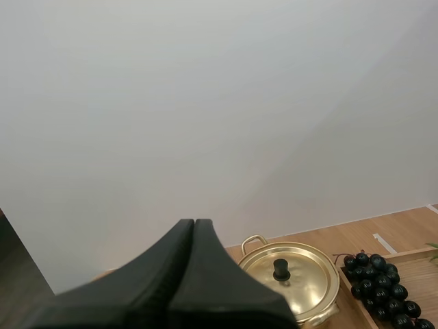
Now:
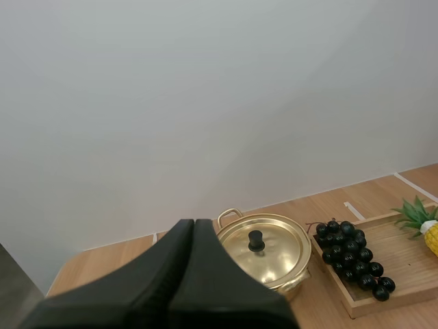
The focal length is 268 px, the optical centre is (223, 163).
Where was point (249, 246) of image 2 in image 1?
[274, 275]
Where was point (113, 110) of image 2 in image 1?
[146, 135]
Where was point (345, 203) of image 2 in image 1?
[374, 235]
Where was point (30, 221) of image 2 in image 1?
[61, 237]
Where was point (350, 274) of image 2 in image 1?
[383, 312]
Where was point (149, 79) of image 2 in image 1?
[181, 107]
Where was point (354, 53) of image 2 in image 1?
[382, 84]
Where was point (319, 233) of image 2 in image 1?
[348, 265]
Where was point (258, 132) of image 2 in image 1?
[284, 159]
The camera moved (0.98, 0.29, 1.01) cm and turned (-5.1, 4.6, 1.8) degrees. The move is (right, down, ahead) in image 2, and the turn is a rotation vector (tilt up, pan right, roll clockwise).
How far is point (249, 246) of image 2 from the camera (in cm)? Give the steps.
Match in image 1: (274, 275)
Lens distortion: small
Without the rotation = (274, 275) rotated by (5.1, -4.6, -1.8) degrees = (254, 246)
Parallax in x = 254 - 249 = 5 px, too small to triangulate
Estimated depth ≈ 43.9 cm
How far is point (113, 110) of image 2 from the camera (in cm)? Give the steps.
Match in image 1: (146, 135)
Lens distortion: small
Without the rotation = (146, 135) rotated by (5.1, -4.6, -1.8) degrees = (120, 112)
Parallax in x = 120 - 113 = 7 px, too small to triangulate
Estimated depth ≈ 51.0 cm
